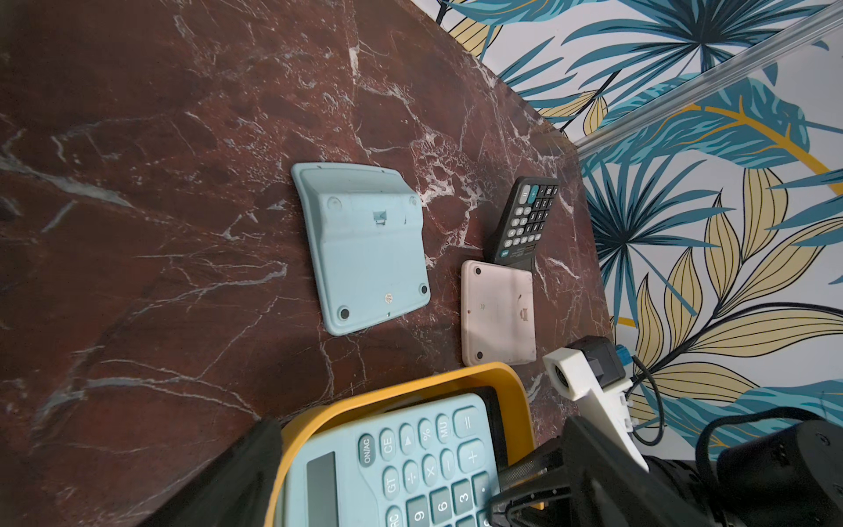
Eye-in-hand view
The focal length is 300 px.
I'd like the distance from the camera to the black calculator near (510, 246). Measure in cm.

about 40.8 centimetres

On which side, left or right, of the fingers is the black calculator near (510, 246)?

right

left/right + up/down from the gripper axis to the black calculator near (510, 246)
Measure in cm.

12.5 centimetres right and 7.7 centimetres down

